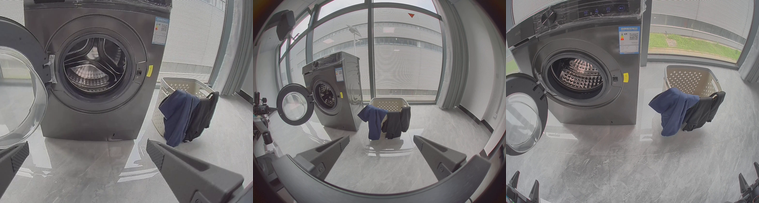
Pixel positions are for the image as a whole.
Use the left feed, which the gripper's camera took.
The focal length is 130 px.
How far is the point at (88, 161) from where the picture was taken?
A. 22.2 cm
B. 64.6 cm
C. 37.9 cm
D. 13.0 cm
B
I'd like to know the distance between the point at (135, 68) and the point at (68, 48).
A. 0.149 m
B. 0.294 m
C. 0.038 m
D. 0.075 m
B
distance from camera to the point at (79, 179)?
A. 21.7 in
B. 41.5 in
A
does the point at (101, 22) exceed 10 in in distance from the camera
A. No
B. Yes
B
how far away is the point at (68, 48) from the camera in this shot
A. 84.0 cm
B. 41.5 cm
B
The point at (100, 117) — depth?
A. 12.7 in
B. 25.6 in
B
